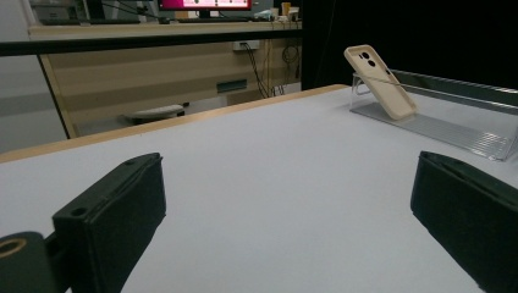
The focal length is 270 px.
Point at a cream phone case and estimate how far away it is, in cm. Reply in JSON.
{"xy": [396, 101], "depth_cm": 49.1}
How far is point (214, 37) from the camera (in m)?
1.175
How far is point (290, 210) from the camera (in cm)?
26.1
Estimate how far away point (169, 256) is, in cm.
21.1
